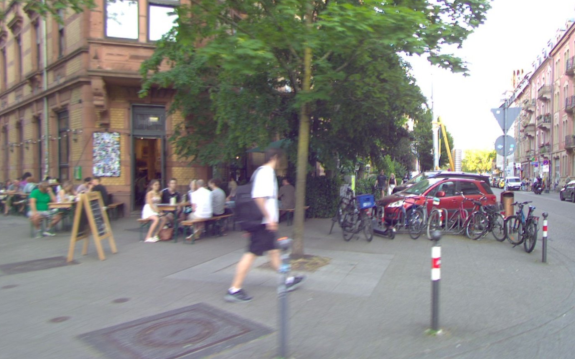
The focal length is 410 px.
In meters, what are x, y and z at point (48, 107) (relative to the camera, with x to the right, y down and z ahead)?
(-9.09, -2.64, 16.74)

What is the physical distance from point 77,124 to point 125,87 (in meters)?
2.04

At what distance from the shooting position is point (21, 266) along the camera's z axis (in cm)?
695

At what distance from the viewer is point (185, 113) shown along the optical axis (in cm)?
1193

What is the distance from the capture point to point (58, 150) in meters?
16.5

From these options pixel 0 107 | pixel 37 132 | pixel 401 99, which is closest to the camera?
pixel 401 99

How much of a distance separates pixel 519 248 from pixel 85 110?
13.2 metres

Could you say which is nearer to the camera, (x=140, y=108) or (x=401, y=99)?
(x=401, y=99)

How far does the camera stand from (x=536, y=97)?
55927mm

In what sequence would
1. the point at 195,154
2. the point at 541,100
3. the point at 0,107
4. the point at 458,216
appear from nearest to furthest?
the point at 458,216 < the point at 195,154 < the point at 0,107 < the point at 541,100

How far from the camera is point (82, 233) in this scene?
7547 mm

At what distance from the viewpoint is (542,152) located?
49444mm

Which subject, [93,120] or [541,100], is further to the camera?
[541,100]

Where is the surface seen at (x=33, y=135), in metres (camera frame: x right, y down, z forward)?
(-10.50, -1.75, 18.24)

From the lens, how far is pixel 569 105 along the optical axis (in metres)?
37.4

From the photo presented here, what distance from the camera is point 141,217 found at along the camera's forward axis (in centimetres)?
924

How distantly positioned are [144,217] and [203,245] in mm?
1695

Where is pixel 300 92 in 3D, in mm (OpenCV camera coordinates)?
(209, -1285, 6352)

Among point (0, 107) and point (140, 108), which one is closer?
point (140, 108)

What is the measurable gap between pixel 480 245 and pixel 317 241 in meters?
3.62

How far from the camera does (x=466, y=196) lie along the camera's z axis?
11.2 metres

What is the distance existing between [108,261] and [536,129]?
62484mm

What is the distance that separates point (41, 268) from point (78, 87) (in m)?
9.29
